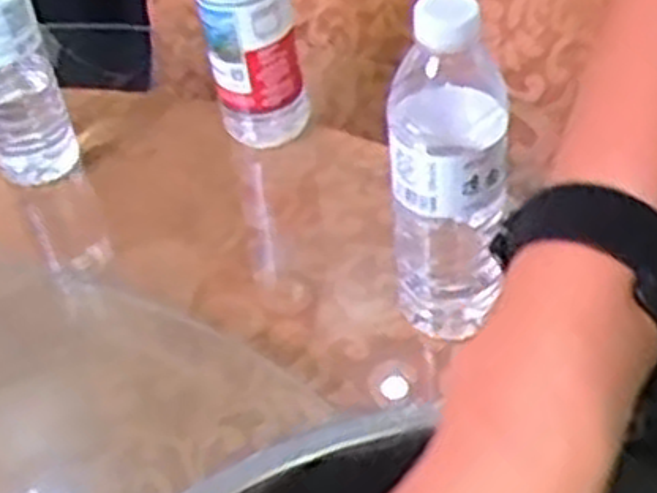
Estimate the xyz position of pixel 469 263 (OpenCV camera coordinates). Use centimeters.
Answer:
(8.0, 0.9, 62.1)

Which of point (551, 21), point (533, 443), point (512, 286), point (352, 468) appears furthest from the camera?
point (551, 21)

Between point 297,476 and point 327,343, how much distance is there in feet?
0.815

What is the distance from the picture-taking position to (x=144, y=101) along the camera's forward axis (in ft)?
2.916

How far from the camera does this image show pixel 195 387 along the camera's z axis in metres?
0.656

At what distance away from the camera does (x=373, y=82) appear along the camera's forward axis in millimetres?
875

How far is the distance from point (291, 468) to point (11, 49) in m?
0.431

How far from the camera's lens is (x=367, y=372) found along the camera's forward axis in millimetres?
659

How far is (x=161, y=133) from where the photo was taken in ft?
2.738

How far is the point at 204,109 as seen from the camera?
0.864m

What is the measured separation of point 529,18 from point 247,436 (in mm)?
384

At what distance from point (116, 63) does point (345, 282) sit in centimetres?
74.2

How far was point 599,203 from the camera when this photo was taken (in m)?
0.355

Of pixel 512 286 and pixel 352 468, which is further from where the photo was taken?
pixel 352 468

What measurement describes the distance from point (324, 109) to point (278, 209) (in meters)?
0.141

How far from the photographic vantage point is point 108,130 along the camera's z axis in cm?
83.6

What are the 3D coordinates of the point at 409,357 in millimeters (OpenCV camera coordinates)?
(49, 68, 665)

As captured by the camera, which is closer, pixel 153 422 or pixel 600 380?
pixel 600 380

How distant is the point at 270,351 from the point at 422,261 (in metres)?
0.116

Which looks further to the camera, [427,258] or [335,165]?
[335,165]

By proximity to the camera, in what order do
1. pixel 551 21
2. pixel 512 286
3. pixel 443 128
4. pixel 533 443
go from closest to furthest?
pixel 533 443
pixel 512 286
pixel 443 128
pixel 551 21

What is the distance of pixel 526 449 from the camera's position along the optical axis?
0.992 ft

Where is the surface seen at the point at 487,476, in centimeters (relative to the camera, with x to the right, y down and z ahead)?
(4.4, 6.3, 30.2)
